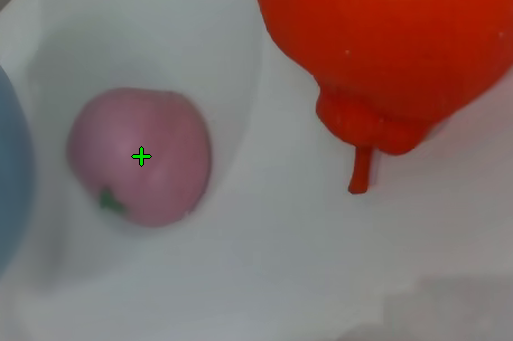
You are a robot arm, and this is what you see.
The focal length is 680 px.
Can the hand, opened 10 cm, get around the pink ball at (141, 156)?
yes

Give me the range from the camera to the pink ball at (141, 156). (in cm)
about 27.1 cm

